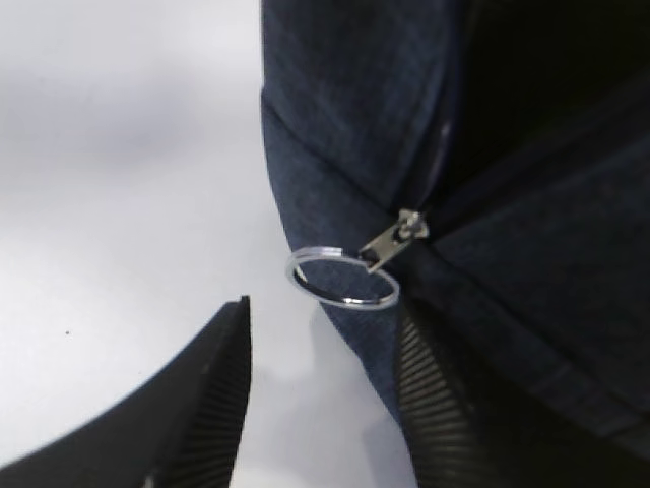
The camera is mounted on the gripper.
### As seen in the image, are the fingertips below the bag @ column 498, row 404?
No.

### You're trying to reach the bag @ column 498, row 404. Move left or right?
I'm going with right.

